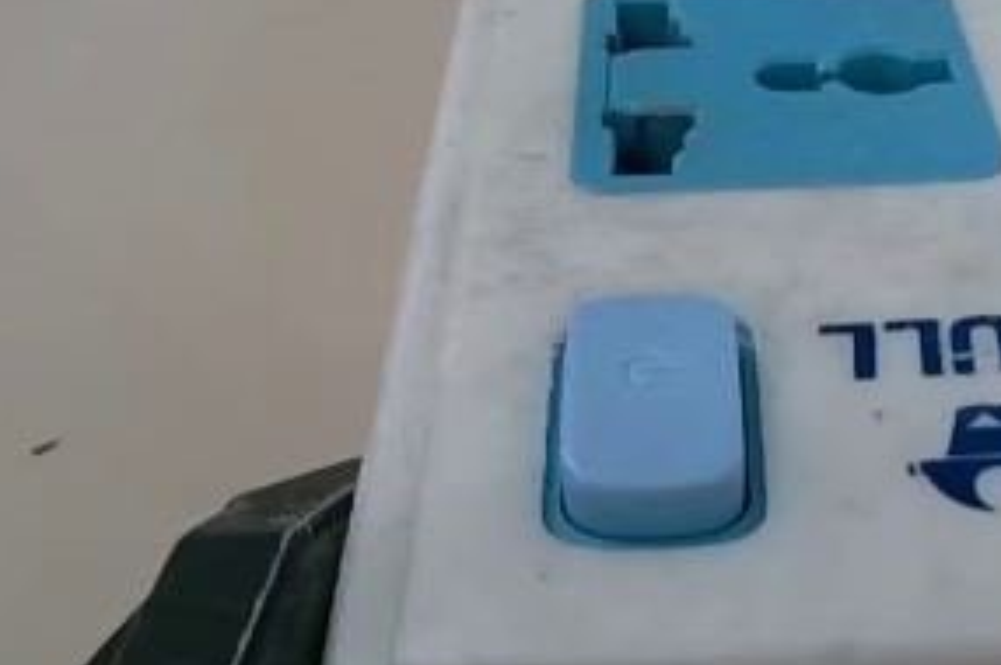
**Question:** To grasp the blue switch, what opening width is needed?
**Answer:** 11 mm.

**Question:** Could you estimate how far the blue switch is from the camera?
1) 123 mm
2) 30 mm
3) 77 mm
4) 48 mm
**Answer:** 3

